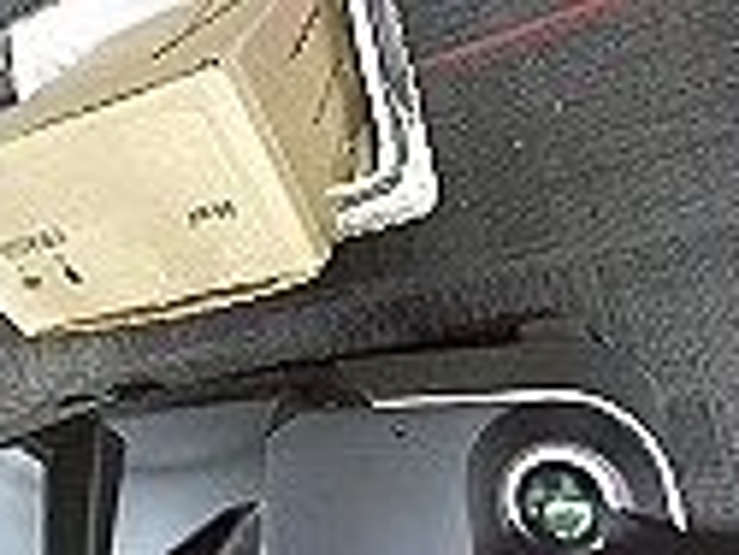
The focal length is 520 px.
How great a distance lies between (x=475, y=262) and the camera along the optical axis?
0.559 metres

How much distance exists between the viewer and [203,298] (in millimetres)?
365

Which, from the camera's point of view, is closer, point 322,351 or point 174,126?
point 174,126

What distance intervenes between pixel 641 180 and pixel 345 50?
0.315 meters

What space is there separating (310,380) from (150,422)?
137mm

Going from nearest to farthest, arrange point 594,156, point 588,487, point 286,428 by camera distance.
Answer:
point 588,487 → point 286,428 → point 594,156

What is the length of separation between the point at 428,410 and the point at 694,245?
36.0 centimetres

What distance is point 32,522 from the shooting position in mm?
378

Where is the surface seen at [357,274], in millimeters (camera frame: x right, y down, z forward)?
(-14, -3, 597)

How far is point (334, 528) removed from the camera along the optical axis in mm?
304

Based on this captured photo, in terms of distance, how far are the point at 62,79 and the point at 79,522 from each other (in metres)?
0.379

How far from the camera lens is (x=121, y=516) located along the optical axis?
40.3 cm

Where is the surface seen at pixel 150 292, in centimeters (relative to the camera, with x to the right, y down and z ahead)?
(-15.5, 1.1, 36.1)

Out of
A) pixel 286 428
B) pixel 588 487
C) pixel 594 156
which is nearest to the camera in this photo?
pixel 588 487

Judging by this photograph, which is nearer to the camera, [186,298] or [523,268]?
[186,298]

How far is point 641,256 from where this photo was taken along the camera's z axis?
1.689 feet

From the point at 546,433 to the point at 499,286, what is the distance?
29.4 cm

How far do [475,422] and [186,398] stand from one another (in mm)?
260

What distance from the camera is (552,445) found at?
10.45 inches

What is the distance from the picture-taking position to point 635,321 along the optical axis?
0.515 metres

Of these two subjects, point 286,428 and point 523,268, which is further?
point 523,268

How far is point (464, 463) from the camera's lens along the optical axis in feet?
0.943

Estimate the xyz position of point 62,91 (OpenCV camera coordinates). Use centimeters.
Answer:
(-24.6, -14.9, 40.3)
